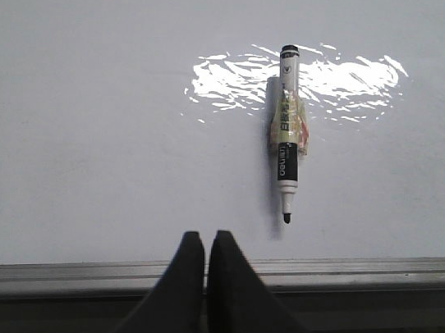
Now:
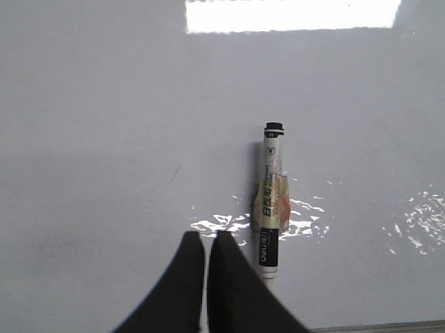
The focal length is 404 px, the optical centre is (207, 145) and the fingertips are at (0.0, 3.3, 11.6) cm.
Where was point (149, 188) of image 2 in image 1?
[164, 112]
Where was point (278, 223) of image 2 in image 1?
[296, 139]
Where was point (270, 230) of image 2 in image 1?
[289, 144]
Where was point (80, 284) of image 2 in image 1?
[87, 201]
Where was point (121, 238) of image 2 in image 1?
[134, 158]
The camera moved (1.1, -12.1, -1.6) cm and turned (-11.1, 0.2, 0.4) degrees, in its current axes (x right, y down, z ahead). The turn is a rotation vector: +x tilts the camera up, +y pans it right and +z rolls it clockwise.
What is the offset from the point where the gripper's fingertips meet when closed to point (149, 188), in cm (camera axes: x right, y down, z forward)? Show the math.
In image 1: (164, 112)
Lens distortion: small
Without the rotation = (164, 112) rotated by (11.1, -0.2, -0.4) degrees = (160, 31)
Disparity in y = 31 - 188 = -157 px
Pixels from centre = 31 - 145 = -114 px
Depth = (focal length * move down - pixels from centre * move ahead) / disparity = (404 * (-12.1) - (-114) * (-1.6)) / (-157) = (-4888.4 - 182.4) / (-157) = -5070.8 / (-157) = 32.3 cm
Right of the camera = (x - centre x) * depth / focal length = (149 - 207) * 32.3 / 404 = -4.6 cm
Down from the camera = (y - centre y) * depth / focal length = (188 - 145) * 32.3 / 404 = 3.4 cm
Offset = (right, down, depth) - fingertips = (-4.6, 3.4, 32.3) - (0.0, 3.3, 11.6) = (-4.6, 0.1, 20.7) cm
Would the fingertips close on that exact spot? no
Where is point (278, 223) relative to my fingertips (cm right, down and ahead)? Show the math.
In image 1: (296, 139)
Lens distortion: small
Without the rotation = (296, 139) rotated by (11.1, -0.2, -0.4) degrees = (296, 59)
Disparity in y = 59 - 223 = -164 px
Pixels from centre = 59 - 145 = -86 px
Depth = (focal length * move down - pixels from centre * move ahead) / disparity = (404 * (-12.1) - (-86) * (-1.6)) / (-164) = (-4888.4 - 137.6) / (-164) = -5026 / (-164) = 30.6 cm
Right of the camera = (x - centre x) * depth / focal length = (278 - 207) * 30.6 / 404 = 5.4 cm
Down from the camera = (y - centre y) * depth / focal length = (223 - 145) * 30.6 / 404 = 5.9 cm
Offset = (right, down, depth) - fingertips = (5.4, 5.9, 30.6) - (0.0, 3.3, 11.6) = (5.4, 2.6, 19.0) cm
Would the fingertips close on that exact spot? no
